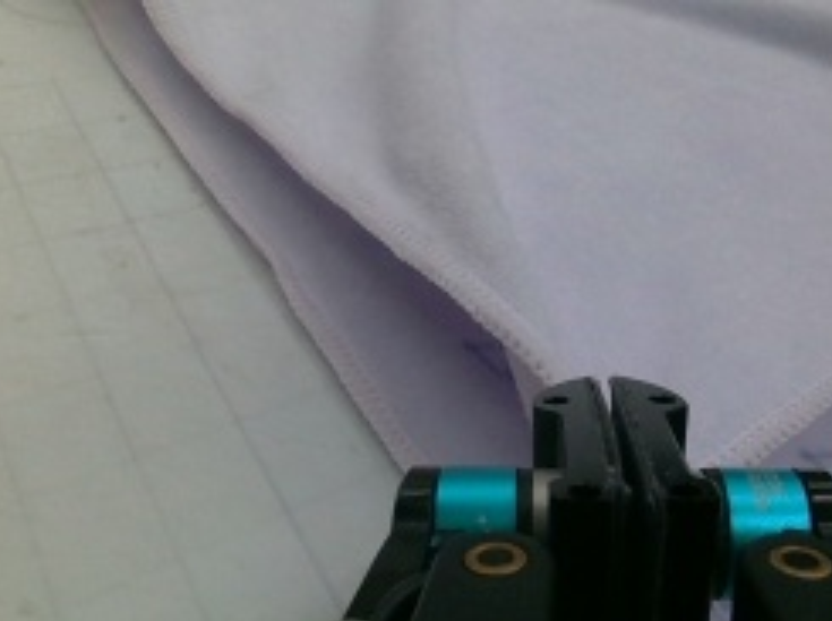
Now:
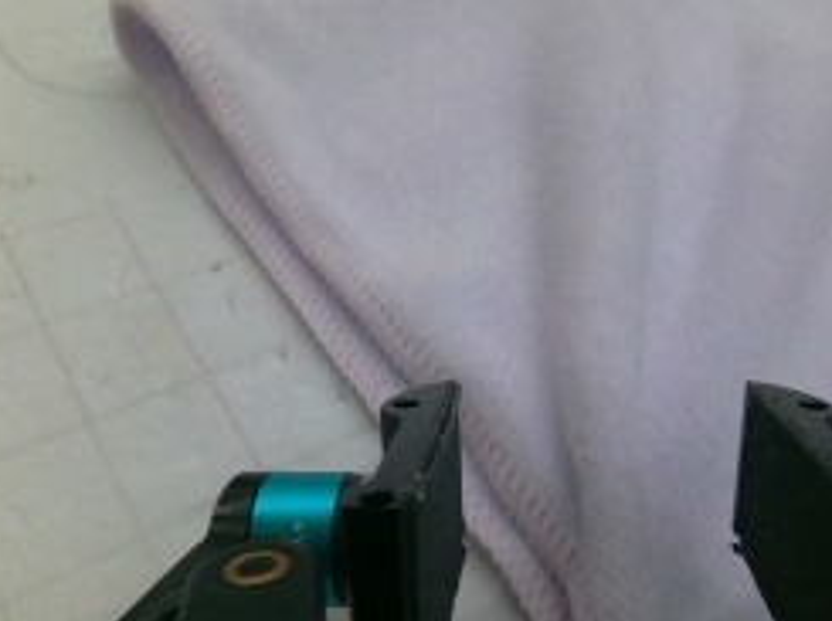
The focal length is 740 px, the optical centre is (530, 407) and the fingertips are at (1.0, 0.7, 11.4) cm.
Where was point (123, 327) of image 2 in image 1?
[50, 142]
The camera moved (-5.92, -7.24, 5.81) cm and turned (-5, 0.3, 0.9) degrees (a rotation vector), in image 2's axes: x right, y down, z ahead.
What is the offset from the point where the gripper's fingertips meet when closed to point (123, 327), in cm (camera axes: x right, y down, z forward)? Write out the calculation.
Same point in image 1: (50, 142)
Lens distortion: small
Corrected for the turn = (50, 142) rotated by (5, -0.3, -0.9) degrees = (22, 74)
Disparity in y = 74 − 327 = -253 px
Pixels from centre = 74 − 407 = -333 px
Depth = (focal length × move down − pixels from centre × move ahead) ÷ disparity = (740 × (-7.24) − (-333) × 5.81) ÷ (-253) = (-5357.6 − (-1934.73)) ÷ (-253) = -3422.87 ÷ (-253) = 13.5 cm
Right of the camera = (x − centre x) × depth ÷ focal length = (123 − 530) × 13.5 ÷ 740 = -7.4 cm
Down from the camera = (y − centre y) × depth ÷ focal length = (327 − 407) × 13.5 ÷ 740 = -1.5 cm
From the fingertips = (right, down, depth) − fingertips = (-7.4, -1.5, 13.5) − (1.0, 0.7, 11.4) = (-8.4, -2.2, 2.1) cm
Is that point where the fingertips would close? no
